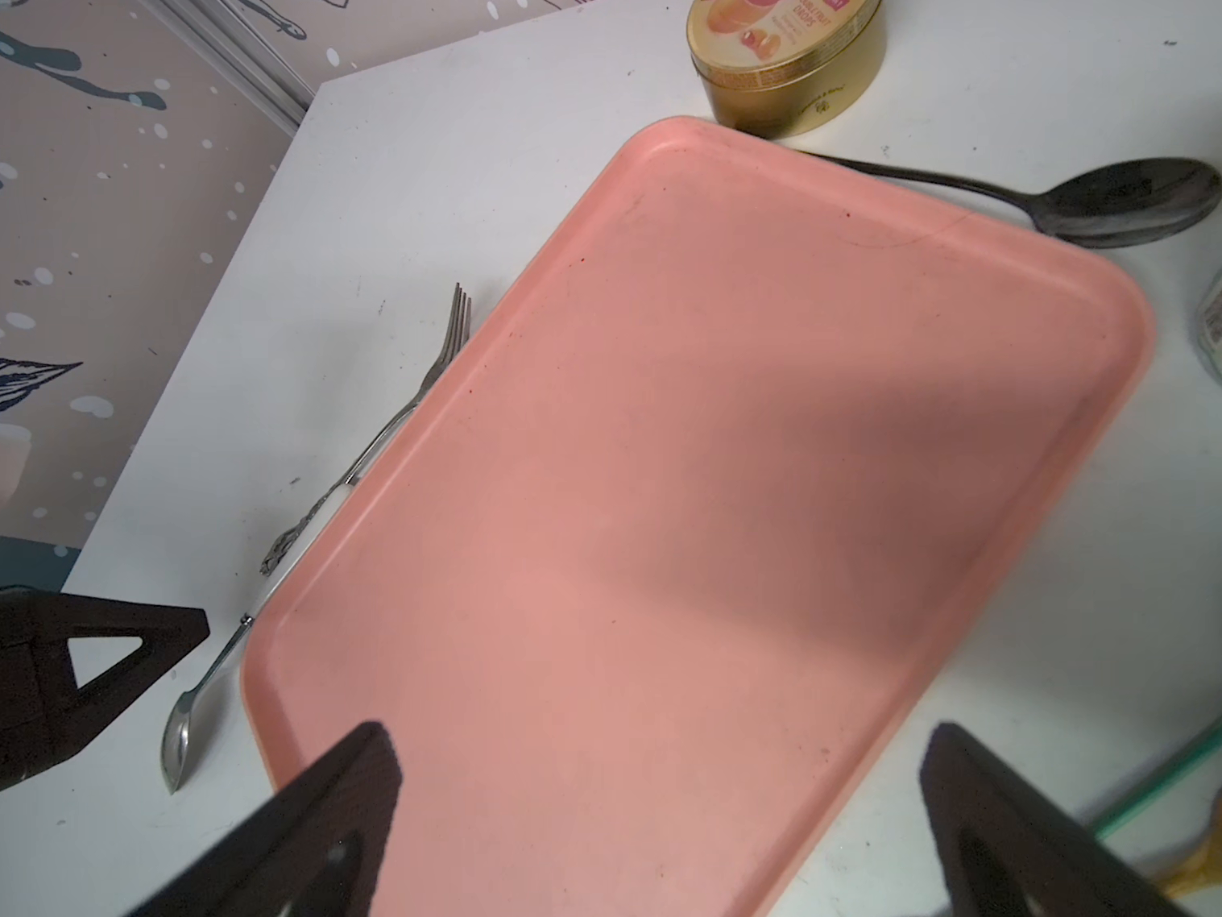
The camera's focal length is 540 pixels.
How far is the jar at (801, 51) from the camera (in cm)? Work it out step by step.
Actual size ≈ 9.8 cm
Edge pixels: (690, 51), (884, 51)
Apparent size = 884 - 690 = 194 px
Depth = focal length × actual size / apparent size = 540 × 9.8 / 194 = 27.3 cm
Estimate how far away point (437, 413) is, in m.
0.314
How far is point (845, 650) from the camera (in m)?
0.194
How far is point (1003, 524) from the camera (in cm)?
18.9
